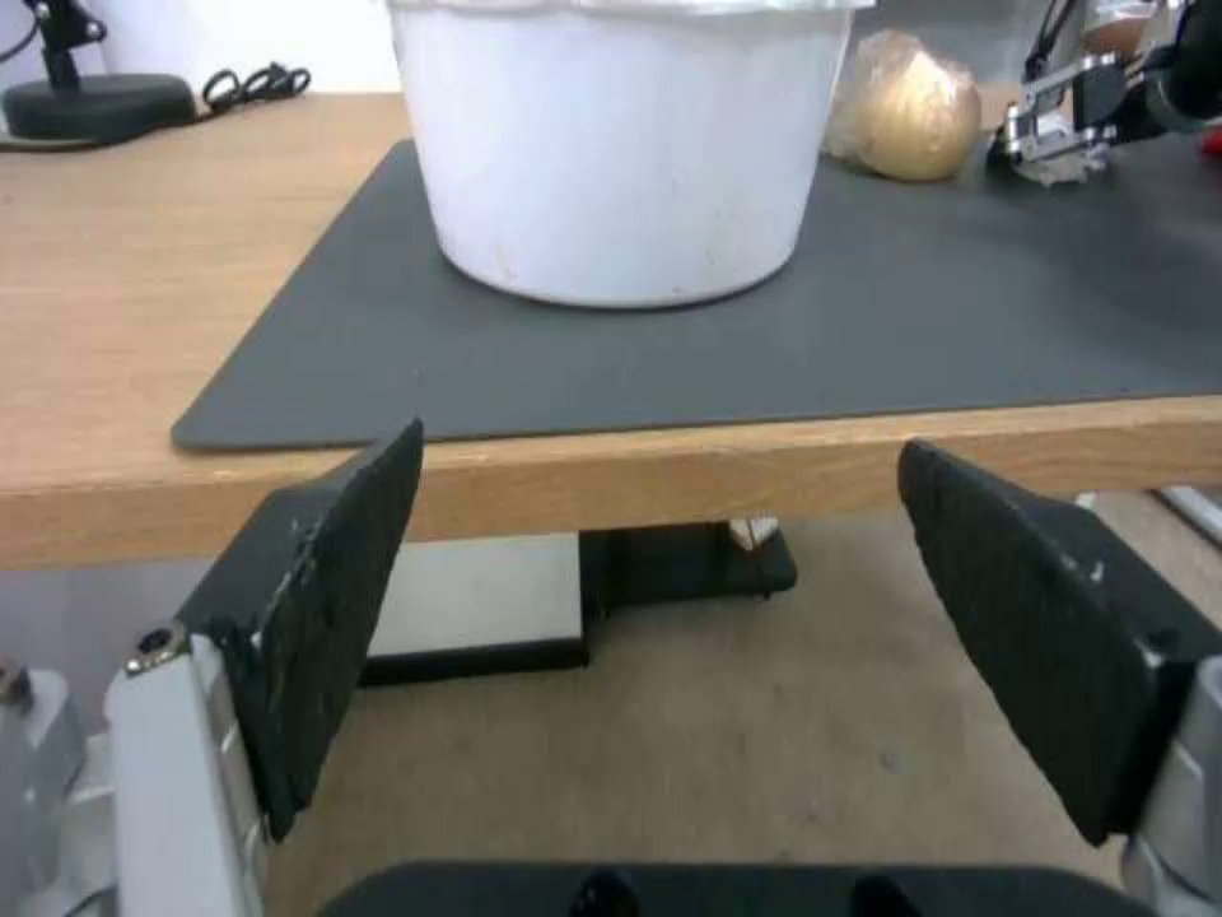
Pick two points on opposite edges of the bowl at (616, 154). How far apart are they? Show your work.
Actual size: about 17.7 cm
Edges: (418, 154), (817, 154)
Apparent size = 817 - 418 = 399 px
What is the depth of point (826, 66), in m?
0.253
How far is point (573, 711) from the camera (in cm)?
107.8
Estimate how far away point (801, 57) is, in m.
0.237
